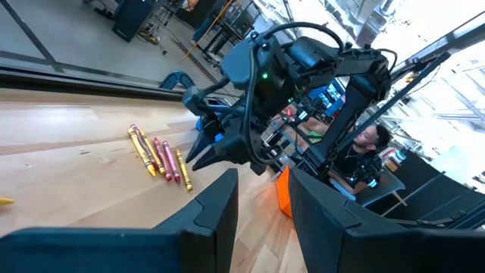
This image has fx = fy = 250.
From which side should air be blown at the yellow crayon seen at (132, 133) to move it toward the photo's middle, left or right?

left

The red crayon seen at (165, 143) gets reached by a sideways scan starting at the image centre if the scan goes which way, right or left?

left

